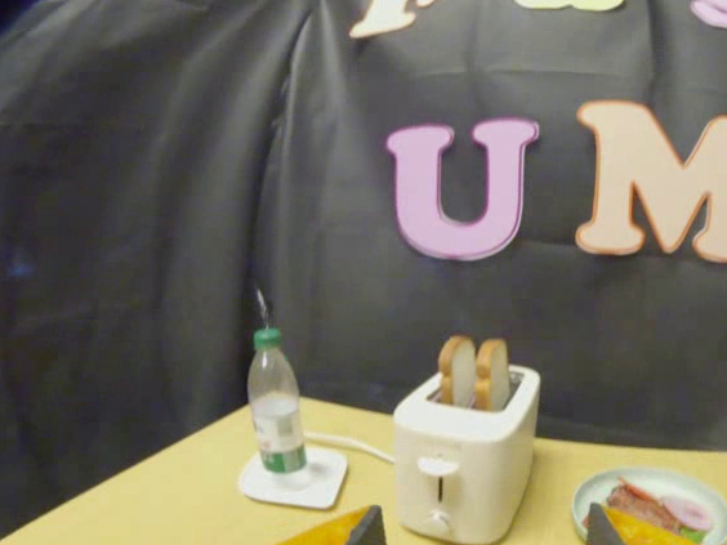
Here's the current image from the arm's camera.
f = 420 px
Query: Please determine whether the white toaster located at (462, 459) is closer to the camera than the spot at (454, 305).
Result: yes
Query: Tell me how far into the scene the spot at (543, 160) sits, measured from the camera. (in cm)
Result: about 68.3 cm
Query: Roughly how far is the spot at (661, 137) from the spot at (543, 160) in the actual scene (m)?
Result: about 0.221 m
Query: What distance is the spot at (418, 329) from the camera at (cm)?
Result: about 82.1 cm
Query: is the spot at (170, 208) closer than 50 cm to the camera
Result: no
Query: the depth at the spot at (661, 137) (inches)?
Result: about 22.2 in
